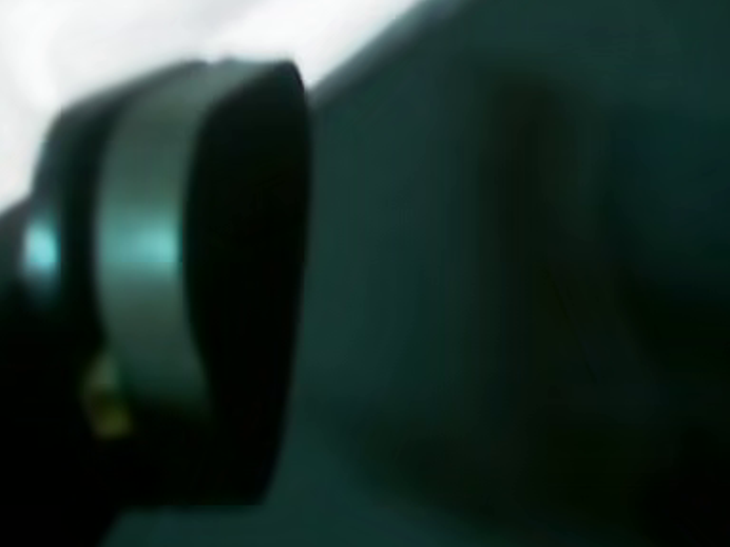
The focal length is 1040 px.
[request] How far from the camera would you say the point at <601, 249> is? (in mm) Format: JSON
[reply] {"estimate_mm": 187}
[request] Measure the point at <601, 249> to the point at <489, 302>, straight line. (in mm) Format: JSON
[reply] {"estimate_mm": 26}
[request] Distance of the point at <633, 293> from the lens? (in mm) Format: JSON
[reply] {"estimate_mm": 186}
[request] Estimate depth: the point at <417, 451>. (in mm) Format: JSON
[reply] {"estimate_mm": 220}
